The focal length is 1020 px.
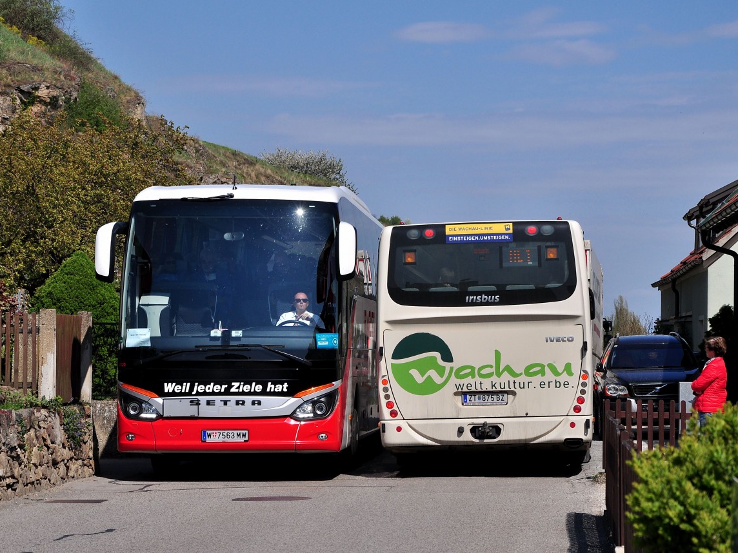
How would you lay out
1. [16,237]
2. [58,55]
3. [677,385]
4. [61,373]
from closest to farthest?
[61,373] < [677,385] < [16,237] < [58,55]

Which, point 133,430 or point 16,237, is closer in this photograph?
point 133,430

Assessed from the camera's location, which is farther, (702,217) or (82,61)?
(82,61)

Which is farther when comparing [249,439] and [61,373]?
[61,373]

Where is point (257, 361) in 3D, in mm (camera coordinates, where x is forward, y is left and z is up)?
(12141, 1331, -1009)

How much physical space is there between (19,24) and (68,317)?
201 feet

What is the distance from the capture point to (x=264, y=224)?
12.7 meters

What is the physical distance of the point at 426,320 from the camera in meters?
12.8

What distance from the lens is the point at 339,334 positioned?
12.4m

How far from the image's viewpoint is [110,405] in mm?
15656

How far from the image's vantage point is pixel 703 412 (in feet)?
40.6

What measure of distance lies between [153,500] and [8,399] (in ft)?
9.01

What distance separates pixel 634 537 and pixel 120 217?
2689 cm

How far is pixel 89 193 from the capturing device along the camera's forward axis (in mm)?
29187

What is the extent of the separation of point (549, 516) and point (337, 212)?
193 inches

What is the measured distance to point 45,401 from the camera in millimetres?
13258

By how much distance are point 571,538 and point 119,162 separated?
24.7 meters

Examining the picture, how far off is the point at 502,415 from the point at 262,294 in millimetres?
3298

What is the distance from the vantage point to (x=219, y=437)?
12148 millimetres

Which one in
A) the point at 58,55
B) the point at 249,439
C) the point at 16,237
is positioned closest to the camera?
the point at 249,439

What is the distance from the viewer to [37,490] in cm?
1205

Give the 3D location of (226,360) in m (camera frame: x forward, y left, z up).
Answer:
(12.16, 1.70, -1.00)

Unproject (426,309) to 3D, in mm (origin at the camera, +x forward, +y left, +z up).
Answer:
(12781, -723, -408)
